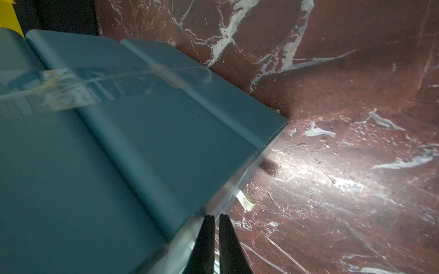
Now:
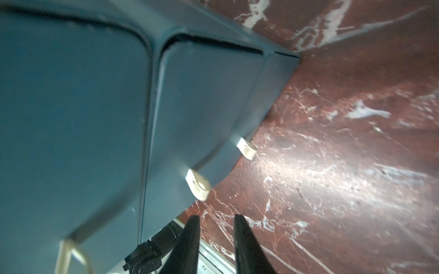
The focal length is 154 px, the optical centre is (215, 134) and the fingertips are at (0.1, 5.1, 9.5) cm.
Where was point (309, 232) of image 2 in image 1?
[280, 231]
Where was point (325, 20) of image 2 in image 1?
[282, 50]
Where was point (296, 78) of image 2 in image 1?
[263, 99]
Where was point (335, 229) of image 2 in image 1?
[299, 228]
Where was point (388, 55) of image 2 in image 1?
[332, 86]
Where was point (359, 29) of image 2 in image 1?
[309, 61]
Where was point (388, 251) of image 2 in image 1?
[339, 246]
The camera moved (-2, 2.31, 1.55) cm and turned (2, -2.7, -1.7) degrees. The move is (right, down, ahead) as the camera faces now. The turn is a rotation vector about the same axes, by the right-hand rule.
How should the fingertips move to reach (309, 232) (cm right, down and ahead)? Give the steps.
Same point in image 1: (280, 231)
Lens distortion: small
Without the rotation = (280, 231) rotated by (-2, 2.7, 1.7) degrees = (287, 243)
Parallax in x = 287 - 309 = -22 px
Pixels from centre = 287 - 215 = 72 px
Depth = (focal length × move right - pixels from centre × move ahead) / parallax = (154 × (-2) - 72 × 1.55) / (-22) = (-308 - 111.6) / (-22) = -419.6 / (-22) = 19.1 cm
Right of the camera ≈ 11.7 cm
Down from the camera ≈ 11.4 cm
From the fingertips = (right, down, depth) - fingertips = (11.7, 11.4, 19.1) - (0.1, 5.1, 9.5) = (11.6, 6.3, 9.6) cm
Between the fingers? no
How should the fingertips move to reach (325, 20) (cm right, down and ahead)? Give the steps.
Same point in image 1: (282, 50)
Lens distortion: small
Without the rotation = (282, 50) rotated by (-2, 2.7, 1.7) degrees = (292, 57)
Parallax in y = 57 - 20 = 37 px
Pixels from centre = 57 - 134 = -77 px
Depth = (focal length × move down - pixels from centre × move ahead) / parallax = (154 × 2.31 - (-77) × 1.55) / 37 = (355.74 - (-119.35)) / 37 = 475.09 / 37 = 12.8 cm
Right of the camera ≈ 9.1 cm
Down from the camera ≈ -8.9 cm
From the fingertips = (right, down, depth) - fingertips = (9.1, -8.9, 12.8) - (0.1, 5.1, 9.5) = (9.0, -14.0, 3.3) cm
Between the fingers? no
